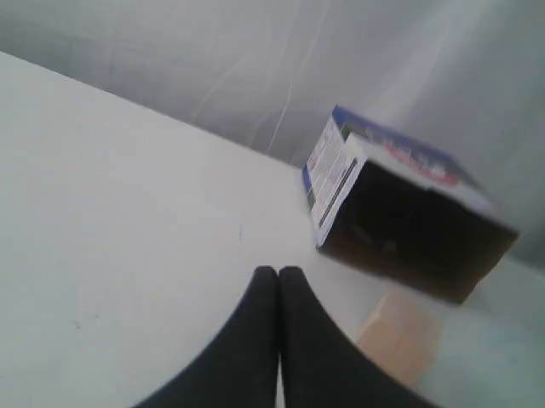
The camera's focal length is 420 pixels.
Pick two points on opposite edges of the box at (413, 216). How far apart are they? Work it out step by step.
Physical size ≈ 31.1 cm
Edge pixels: (304, 169), (503, 255)
Apparent size = √((503 − 304)² + (255 − 169)²) = 217 px
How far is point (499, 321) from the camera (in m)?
0.626
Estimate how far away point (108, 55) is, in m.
0.696
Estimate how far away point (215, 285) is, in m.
0.408
